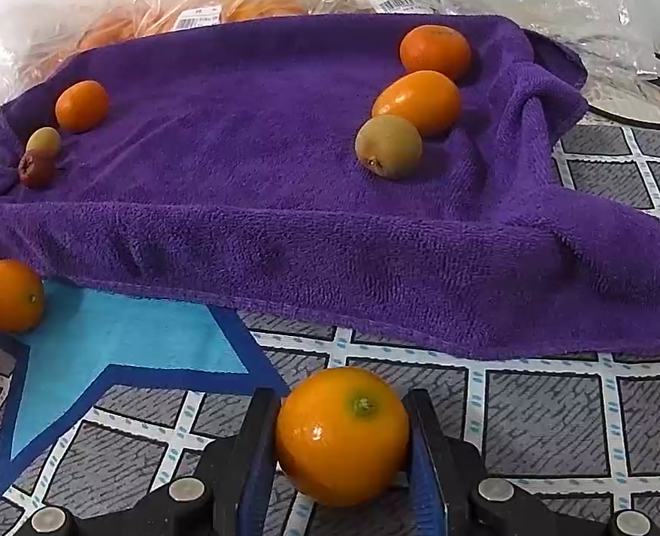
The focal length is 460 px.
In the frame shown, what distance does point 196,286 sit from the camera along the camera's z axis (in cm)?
15.6

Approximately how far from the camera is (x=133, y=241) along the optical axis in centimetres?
15.0

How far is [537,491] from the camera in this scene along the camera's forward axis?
0.333 feet

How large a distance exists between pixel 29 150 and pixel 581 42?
37.5 cm

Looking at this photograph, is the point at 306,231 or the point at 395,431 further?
the point at 306,231

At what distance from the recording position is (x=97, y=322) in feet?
0.534

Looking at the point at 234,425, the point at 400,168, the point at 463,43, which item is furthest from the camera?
the point at 463,43

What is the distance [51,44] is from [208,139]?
0.264 metres

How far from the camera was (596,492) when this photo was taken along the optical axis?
97 millimetres

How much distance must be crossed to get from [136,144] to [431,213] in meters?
0.172

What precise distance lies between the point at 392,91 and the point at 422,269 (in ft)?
0.358

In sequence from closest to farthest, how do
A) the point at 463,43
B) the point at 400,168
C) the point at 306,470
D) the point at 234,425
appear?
the point at 306,470
the point at 234,425
the point at 400,168
the point at 463,43

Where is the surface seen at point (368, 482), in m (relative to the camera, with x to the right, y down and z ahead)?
(0.008, 0.047, 0.094)

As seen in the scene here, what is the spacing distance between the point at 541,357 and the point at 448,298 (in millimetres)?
36

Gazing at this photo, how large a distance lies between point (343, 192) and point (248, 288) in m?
0.062

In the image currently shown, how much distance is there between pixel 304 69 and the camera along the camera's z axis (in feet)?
0.924

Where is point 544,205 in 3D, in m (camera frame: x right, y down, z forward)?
(0.060, -0.018, 0.120)

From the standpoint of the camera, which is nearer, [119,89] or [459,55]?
[459,55]

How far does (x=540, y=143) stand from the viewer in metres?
0.150

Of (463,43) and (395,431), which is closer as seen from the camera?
(395,431)

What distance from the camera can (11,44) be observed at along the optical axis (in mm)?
332

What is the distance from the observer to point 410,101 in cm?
19.4

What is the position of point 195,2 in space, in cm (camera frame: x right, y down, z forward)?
(-12.0, -23.7, 35.2)
